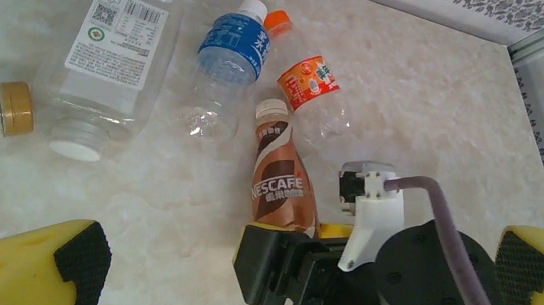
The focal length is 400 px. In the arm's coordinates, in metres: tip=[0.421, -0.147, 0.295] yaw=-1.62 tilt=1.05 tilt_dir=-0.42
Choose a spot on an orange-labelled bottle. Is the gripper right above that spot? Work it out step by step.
Orange-labelled bottle: at (307, 81)
Going straight down, the gripper lands at: (109, 284)
Error right in the image ≈ 0.142 m
Error up in the image ≈ 0.196 m
Image right, in the arm's axes = (cos(yaw), sin(yaw)) = (cos(-1.62), sin(-1.62)) = (-0.049, -0.999)
Image up, in the arm's axes = (-sin(yaw), cos(yaw)) = (0.999, -0.049)
Move = error right × image right + error up × image up = 0.142 × (-0.049, -0.999) + 0.196 × (0.999, -0.049) = (0.189, -0.151) m
Goal = tip + move = (0.421, -0.147) + (0.189, -0.151) = (0.610, -0.298) m
Distance to move = √(0.189² + (-0.151)²) = 0.242 m
Lined up (within 0.02 m)? 0.242 ≥ 0.02, so no
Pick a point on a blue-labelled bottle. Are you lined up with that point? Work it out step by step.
Blue-labelled bottle: at (229, 47)
Going straight down, the gripper lands at: (109, 284)
Error right in the image ≈ 0.053 m
Error up in the image ≈ 0.202 m
Image right, in the arm's axes = (cos(yaw), sin(yaw)) = (cos(-1.62), sin(-1.62)) = (-0.049, -0.999)
Image up, in the arm's axes = (-sin(yaw), cos(yaw)) = (0.999, -0.049)
Move = error right × image right + error up × image up = 0.053 × (-0.049, -0.999) + 0.202 × (0.999, -0.049) = (0.199, -0.063) m
Goal = tip + move = (0.421, -0.147) + (0.199, -0.063) = (0.620, -0.210) m
Distance to move = √(0.199² + (-0.063)²) = 0.209 m
Lined up (within 0.02 m)? 0.209 ≥ 0.02, so no
